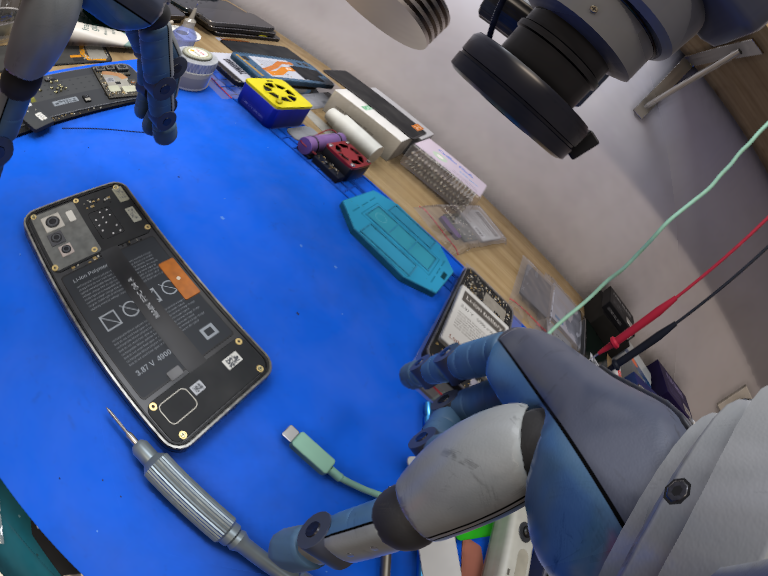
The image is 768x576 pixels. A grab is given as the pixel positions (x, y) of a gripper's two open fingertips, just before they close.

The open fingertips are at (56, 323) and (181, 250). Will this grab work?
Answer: Yes

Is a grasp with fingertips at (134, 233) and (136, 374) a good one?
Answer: No

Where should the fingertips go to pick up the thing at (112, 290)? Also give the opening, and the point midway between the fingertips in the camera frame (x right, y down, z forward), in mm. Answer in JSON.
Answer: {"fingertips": [[63, 335], [193, 264]], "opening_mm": 90, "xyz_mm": [-133, 4, 168]}

